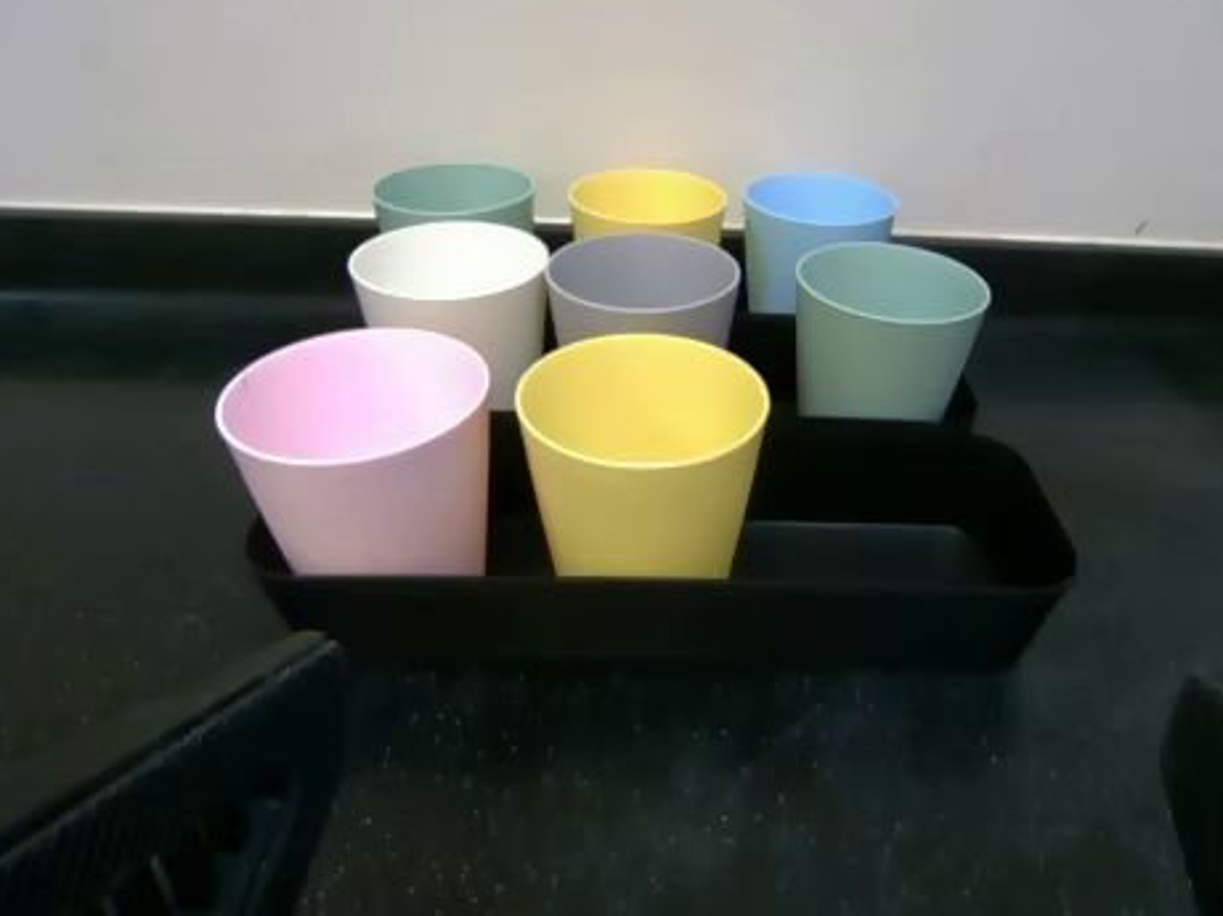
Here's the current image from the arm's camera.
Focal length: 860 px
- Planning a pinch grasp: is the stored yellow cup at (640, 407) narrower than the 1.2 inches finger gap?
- no
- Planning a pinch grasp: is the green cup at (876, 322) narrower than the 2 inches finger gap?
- no
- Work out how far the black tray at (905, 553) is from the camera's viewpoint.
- 33.5 centimetres
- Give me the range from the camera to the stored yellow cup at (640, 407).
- 29.1 centimetres
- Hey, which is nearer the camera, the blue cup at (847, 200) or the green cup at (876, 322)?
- the green cup
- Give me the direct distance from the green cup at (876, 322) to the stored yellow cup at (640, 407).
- 9.1 centimetres
